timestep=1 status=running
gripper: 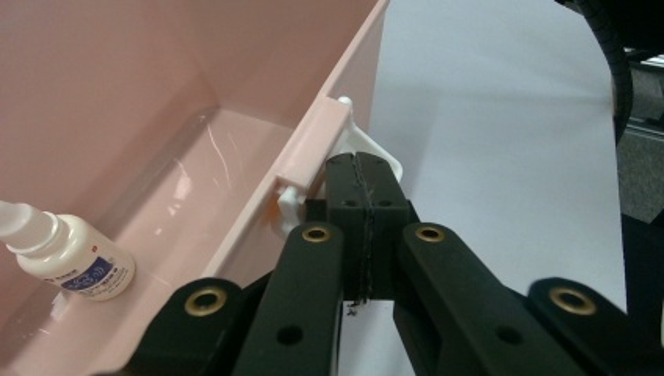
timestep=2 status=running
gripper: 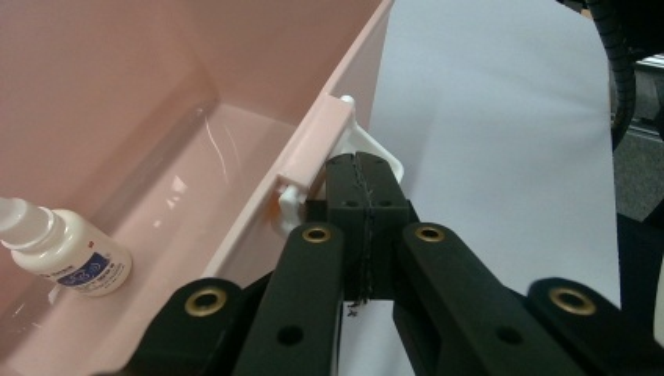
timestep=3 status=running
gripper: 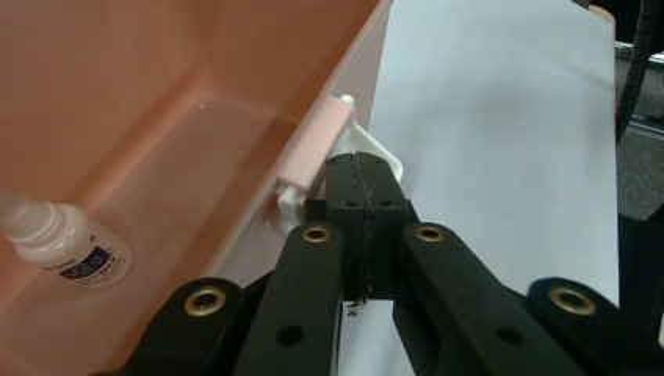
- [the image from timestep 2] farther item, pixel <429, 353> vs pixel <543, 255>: Pixel <543, 255>
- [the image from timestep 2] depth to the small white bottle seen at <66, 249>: 15.4 centimetres
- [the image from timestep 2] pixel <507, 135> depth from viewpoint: 26.3 centimetres
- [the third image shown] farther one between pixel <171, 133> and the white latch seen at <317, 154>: Pixel <171, 133>
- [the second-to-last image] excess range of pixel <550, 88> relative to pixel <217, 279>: 22.8 centimetres
